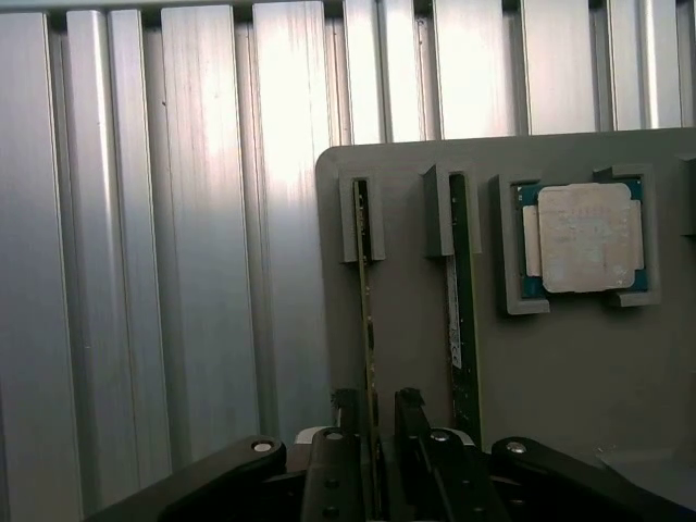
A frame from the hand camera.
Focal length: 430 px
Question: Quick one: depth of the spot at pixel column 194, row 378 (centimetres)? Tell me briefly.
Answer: Around 18.7 cm.

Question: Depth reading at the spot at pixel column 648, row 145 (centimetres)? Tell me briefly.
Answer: About 18.7 cm from the camera.

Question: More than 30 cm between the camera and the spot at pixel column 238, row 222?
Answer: Nope

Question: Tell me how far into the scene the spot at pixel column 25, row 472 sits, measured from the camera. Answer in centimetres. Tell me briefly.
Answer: Around 18.5 cm.

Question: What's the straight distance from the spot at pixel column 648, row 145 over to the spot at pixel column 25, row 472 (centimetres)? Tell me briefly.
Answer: About 30.9 cm apart.

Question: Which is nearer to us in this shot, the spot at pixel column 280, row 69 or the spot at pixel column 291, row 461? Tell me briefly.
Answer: It's the spot at pixel column 291, row 461.

